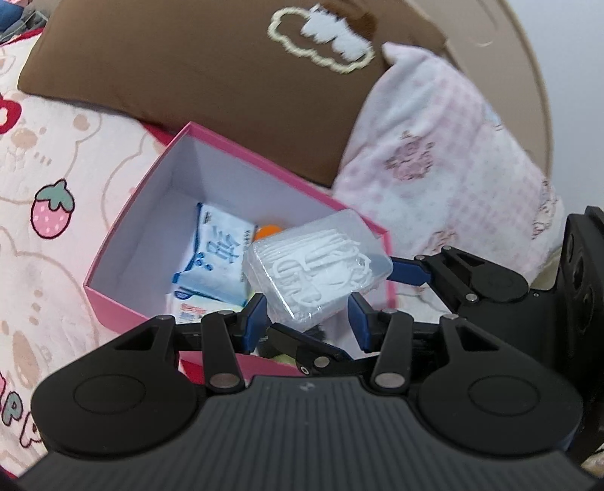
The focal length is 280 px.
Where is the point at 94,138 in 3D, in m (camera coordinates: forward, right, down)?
(0.304, -0.303, -0.141)

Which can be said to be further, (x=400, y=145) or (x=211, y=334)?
(x=400, y=145)

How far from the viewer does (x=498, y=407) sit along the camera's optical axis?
43 mm

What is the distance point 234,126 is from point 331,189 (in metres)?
0.19

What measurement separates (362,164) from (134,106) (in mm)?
360

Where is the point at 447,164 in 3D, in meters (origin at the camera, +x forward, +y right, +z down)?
(0.399, 0.228, -0.114)

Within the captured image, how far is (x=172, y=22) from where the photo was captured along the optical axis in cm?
27.2

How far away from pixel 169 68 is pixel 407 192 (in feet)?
1.32

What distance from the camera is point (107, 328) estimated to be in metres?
0.20

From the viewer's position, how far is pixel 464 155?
0.40 metres

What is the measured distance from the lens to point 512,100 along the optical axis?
42.4 cm

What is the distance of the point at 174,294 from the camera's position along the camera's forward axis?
0.26m

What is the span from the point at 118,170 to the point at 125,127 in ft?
0.33

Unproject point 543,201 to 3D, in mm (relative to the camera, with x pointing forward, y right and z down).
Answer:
(480, 560, -82)

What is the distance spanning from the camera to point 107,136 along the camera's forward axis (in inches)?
12.73

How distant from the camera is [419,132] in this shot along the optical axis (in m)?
0.37

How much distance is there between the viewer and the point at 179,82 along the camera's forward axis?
329mm

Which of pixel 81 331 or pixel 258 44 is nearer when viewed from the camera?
pixel 81 331

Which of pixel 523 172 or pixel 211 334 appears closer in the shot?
pixel 211 334

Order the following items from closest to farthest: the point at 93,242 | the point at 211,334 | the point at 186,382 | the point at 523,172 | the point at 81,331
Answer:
the point at 186,382 < the point at 211,334 < the point at 81,331 < the point at 93,242 < the point at 523,172

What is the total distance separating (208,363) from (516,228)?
64.9 centimetres

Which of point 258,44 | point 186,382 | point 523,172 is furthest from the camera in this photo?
point 523,172

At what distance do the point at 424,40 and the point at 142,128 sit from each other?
48.4 cm
